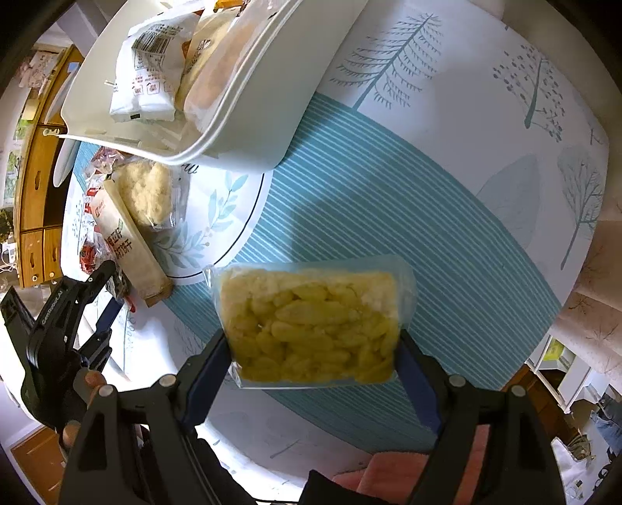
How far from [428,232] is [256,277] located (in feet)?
0.358

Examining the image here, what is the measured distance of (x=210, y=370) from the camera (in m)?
0.083

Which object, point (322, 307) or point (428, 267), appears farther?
point (428, 267)

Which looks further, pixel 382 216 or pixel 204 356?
pixel 382 216

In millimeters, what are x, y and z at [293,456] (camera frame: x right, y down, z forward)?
(-21, 214, 207)

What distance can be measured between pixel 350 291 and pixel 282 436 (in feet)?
0.658

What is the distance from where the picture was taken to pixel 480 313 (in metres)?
0.139

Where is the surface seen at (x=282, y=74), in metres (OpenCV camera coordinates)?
(-0.014, -0.092, 0.085)

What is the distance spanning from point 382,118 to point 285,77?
2.89 inches

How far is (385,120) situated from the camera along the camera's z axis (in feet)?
0.430

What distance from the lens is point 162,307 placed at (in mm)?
206

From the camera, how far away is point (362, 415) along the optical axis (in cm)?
17.5

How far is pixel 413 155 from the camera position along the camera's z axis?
0.433 ft

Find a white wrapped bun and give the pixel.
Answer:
(150, 70)

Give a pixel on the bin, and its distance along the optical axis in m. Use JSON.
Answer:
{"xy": [249, 128], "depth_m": 0.090}

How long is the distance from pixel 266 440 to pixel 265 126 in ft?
0.931

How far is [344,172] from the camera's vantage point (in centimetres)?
14.5

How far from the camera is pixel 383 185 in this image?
0.140m
